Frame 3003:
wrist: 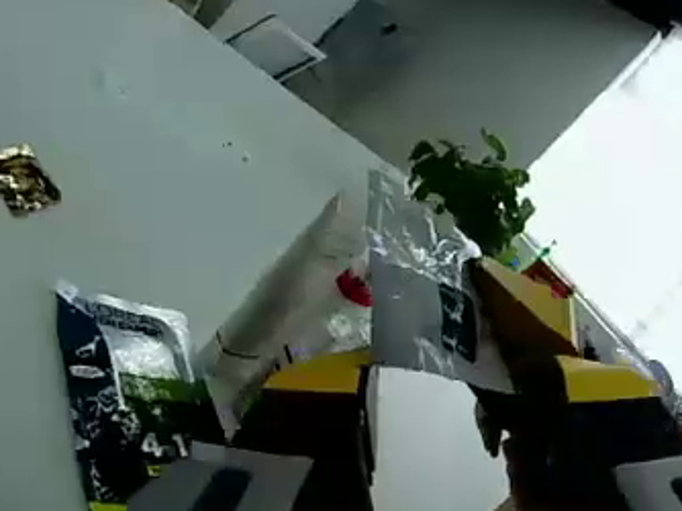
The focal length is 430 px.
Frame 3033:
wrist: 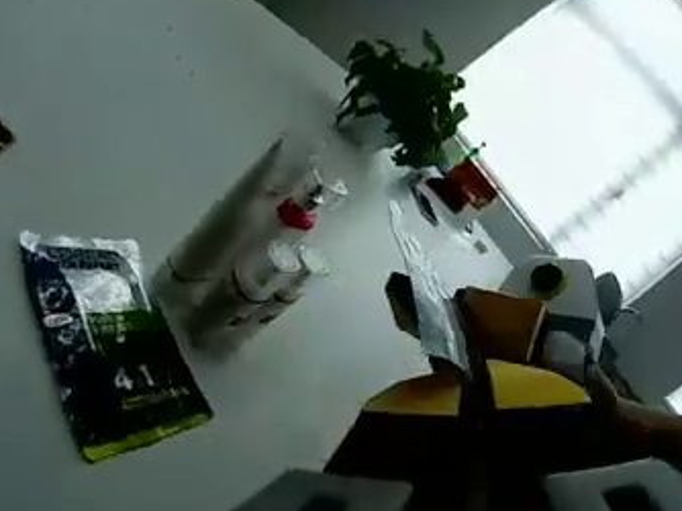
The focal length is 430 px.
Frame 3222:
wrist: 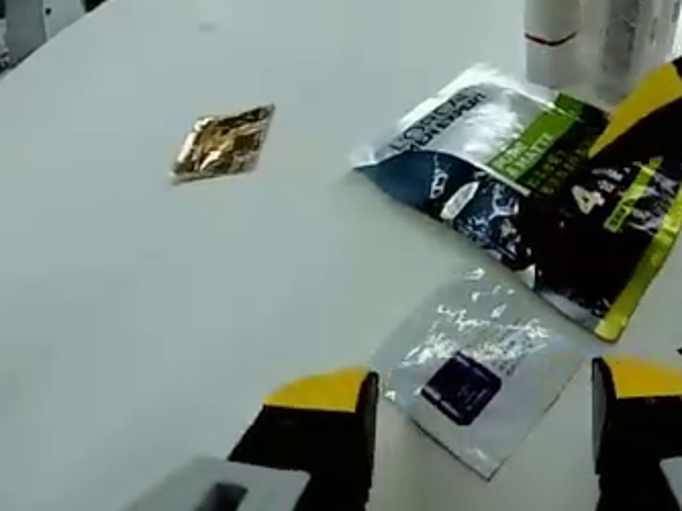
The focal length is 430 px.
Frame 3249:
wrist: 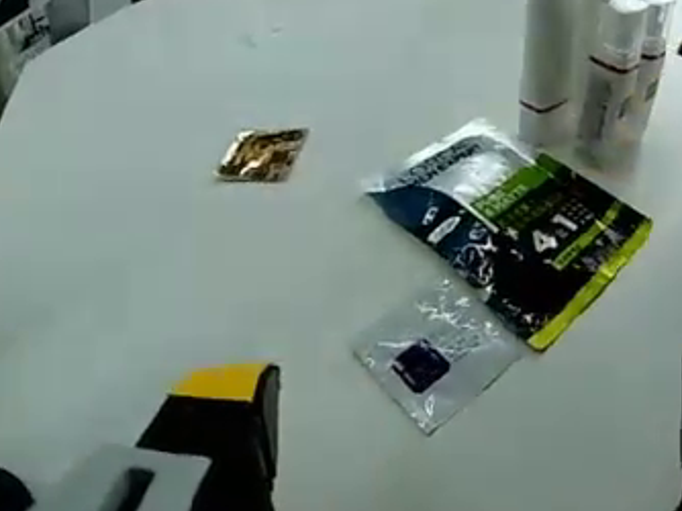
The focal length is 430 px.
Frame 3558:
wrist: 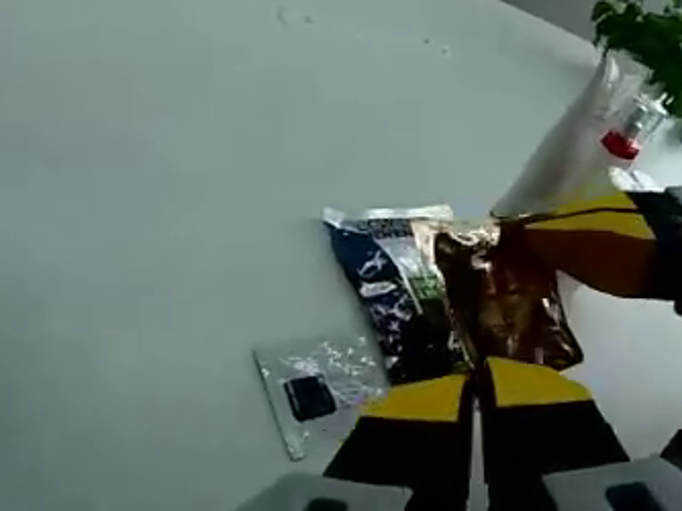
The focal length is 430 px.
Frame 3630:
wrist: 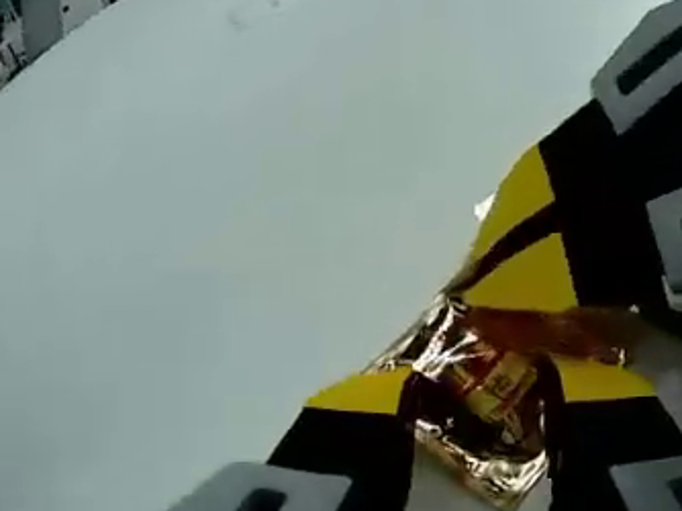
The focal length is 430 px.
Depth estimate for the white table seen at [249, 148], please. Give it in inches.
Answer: 9.3 inches
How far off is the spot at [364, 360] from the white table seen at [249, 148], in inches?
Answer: 5.6 inches
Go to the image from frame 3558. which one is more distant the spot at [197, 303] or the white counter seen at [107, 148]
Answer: the white counter seen at [107, 148]
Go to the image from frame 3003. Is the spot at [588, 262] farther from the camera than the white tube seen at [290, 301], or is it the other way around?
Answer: the spot at [588, 262]
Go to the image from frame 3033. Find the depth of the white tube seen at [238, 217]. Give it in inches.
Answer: 11.9 inches
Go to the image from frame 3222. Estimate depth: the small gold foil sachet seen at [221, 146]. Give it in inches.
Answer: 10.9 inches
